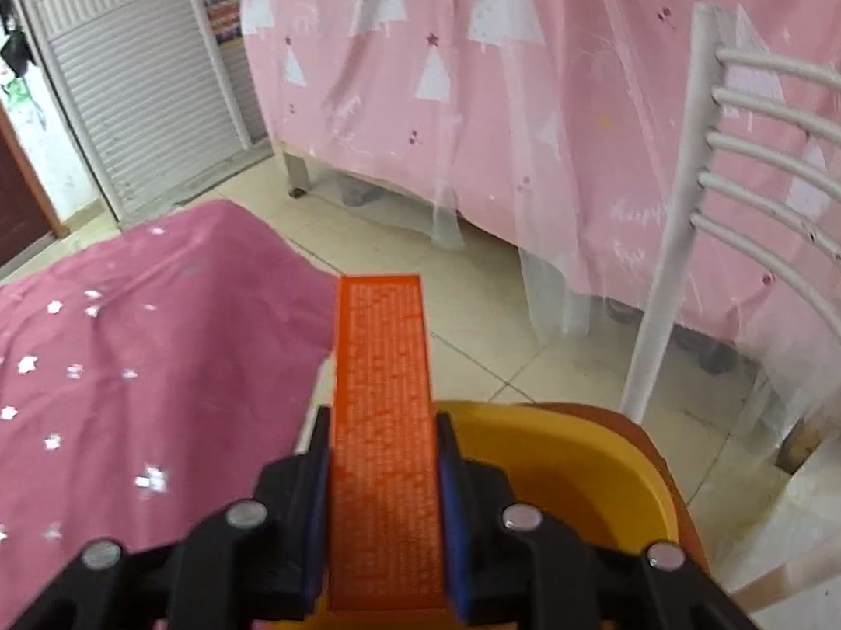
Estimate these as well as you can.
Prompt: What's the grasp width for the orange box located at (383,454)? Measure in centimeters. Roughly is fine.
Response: 2

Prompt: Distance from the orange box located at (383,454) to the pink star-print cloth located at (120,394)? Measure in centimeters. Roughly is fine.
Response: 15

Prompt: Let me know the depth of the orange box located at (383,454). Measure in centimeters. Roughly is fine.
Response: 10

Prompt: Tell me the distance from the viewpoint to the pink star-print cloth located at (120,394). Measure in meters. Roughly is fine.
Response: 0.19

